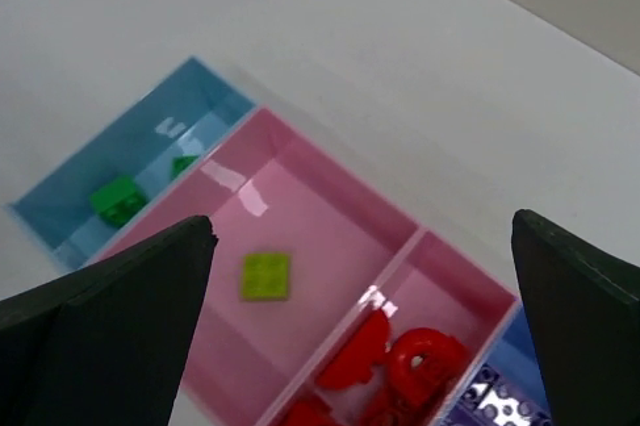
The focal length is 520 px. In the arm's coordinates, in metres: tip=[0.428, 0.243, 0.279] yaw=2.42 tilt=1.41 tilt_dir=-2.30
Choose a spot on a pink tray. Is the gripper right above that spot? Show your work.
Pink tray: at (274, 193)
Spot straight below the gripper: (363, 359)
Offset right in the image ≈ -0.074 m
Offset up in the image ≈ 0.133 m
Image right, in the arm's axes = (cos(yaw), sin(yaw)) = (cos(2.42), sin(2.42)) = (-0.751, 0.661)
Image up, in the arm's axes = (-sin(yaw), cos(yaw)) = (-0.661, -0.751)
Move = offset right × image right + offset up × image up = -0.074 × (-0.751, 0.661) + 0.133 × (-0.661, -0.751) = (-0.032, -0.149) m
New position = tip + move = (0.428, 0.243) + (-0.032, -0.149) = (0.396, 0.094) m
Length of the move = √((-0.032)² + (-0.149)²) = 0.152 m
Lined up (within 0.02 m)? 0.152 ≥ 0.02, so no
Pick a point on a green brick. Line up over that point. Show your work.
Green brick: at (264, 282)
Spot straight below the gripper: (363, 359)
Offset right in the image ≈ -0.072 m
Offset up in the image ≈ 0.056 m
Image right, in the arm's axes = (cos(yaw), sin(yaw)) = (cos(2.42), sin(2.42)) = (-0.751, 0.661)
Image up, in the arm's axes = (-sin(yaw), cos(yaw)) = (-0.661, -0.751)
Move = offset right × image right + offset up × image up = -0.072 × (-0.751, 0.661) + 0.056 × (-0.661, -0.751) = (0.017, -0.090) m
New position = tip + move = (0.428, 0.243) + (0.017, -0.090) = (0.445, 0.153) m
Length of the move = √(0.017² + (-0.090)²) = 0.092 m
Lined up already (within 0.02 m)? 0.092 ≥ 0.02, so no
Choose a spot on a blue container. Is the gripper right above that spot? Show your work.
Blue container: at (191, 108)
Spot straight below the gripper: (363, 359)
Offset right in the image ≈ -0.146 m
Offset up in the image ≈ 0.199 m
Image right, in the arm's axes = (cos(yaw), sin(yaw)) = (cos(2.42), sin(2.42)) = (-0.751, 0.661)
Image up, in the arm's axes = (-sin(yaw), cos(yaw)) = (-0.661, -0.751)
Move = offset right × image right + offset up × image up = -0.146 × (-0.751, 0.661) + 0.199 × (-0.661, -0.751) = (-0.022, -0.246) m
New position = tip + move = (0.428, 0.243) + (-0.022, -0.246) = (0.406, -0.003) m
Length of the move = √((-0.022)² + (-0.246)²) = 0.247 m
Lined up (within 0.02 m)? 0.247 ≥ 0.02, so no
